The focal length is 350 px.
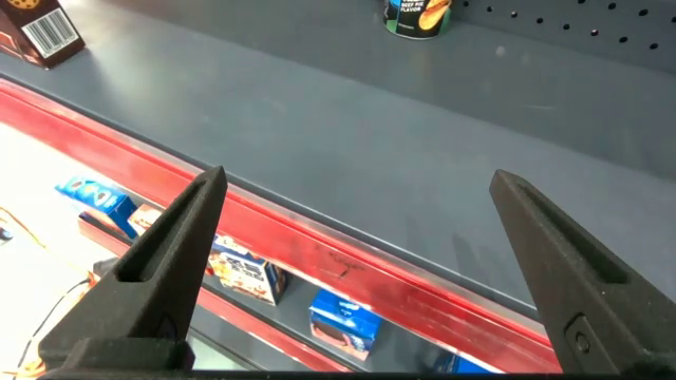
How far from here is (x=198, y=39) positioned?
0.35 meters

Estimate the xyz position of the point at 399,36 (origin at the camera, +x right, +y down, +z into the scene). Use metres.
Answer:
(0.067, -0.162, 0.363)

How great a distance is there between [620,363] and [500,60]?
33.6 cm

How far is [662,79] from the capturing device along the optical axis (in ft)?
1.08

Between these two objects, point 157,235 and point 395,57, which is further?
point 395,57

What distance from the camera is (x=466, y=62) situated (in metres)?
0.34

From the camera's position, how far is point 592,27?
1.175ft

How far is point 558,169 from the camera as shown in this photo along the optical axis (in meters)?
0.26

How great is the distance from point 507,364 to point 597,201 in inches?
5.35

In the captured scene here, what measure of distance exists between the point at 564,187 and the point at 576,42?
0.708 feet

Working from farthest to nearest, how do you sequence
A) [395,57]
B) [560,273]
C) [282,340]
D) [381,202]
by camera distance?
[282,340] > [395,57] > [381,202] > [560,273]

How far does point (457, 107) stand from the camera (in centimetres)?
30.0

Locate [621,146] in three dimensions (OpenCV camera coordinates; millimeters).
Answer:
(232, -35, 278)

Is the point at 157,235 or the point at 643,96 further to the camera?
the point at 643,96

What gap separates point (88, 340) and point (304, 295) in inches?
22.94

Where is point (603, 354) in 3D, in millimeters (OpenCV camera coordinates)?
(56, 34, 71)

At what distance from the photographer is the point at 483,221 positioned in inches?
9.30

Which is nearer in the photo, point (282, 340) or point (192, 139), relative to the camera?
point (192, 139)

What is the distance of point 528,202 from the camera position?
0.10 metres

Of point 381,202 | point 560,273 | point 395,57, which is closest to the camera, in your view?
point 560,273

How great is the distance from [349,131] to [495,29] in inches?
9.43

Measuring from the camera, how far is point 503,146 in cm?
27.4

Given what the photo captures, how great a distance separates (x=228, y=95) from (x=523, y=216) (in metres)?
0.26
